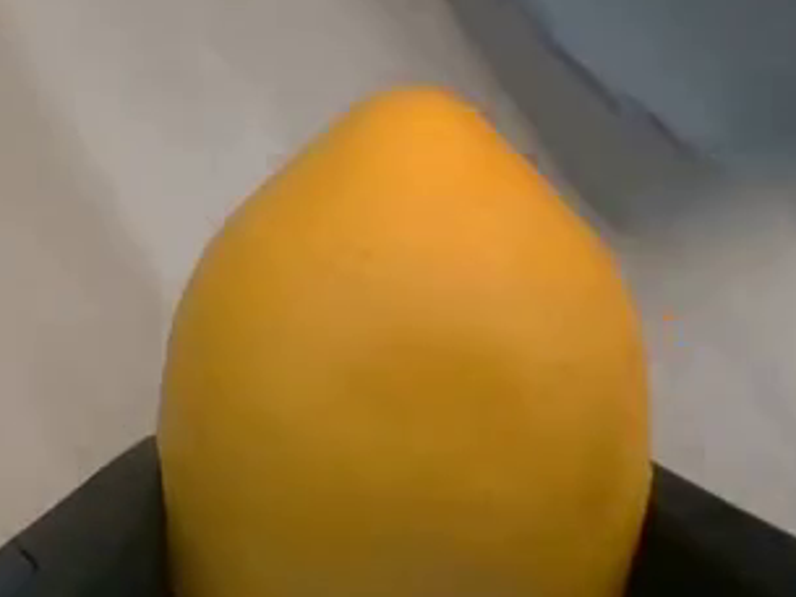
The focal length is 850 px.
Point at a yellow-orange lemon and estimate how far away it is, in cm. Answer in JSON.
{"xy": [403, 426], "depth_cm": 7.2}
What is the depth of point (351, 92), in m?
0.223
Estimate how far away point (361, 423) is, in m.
0.072
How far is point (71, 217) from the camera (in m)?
0.230
